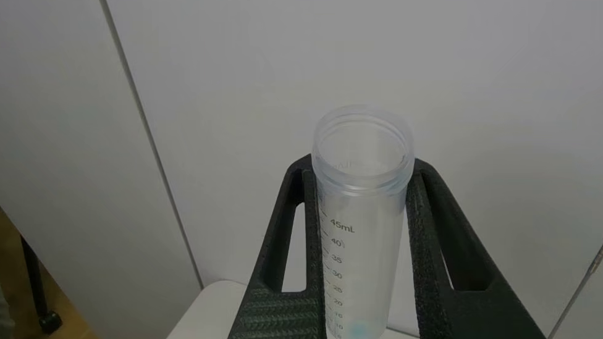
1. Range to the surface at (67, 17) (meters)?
0.366 meters
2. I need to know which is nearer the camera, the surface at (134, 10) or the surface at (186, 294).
the surface at (134, 10)
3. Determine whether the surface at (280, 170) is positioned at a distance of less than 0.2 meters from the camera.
no
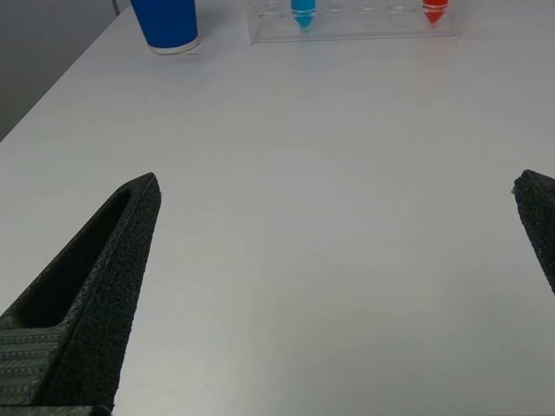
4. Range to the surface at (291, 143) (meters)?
0.365 meters
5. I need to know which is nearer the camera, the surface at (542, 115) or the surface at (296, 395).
the surface at (296, 395)
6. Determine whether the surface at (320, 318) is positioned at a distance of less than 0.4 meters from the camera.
yes
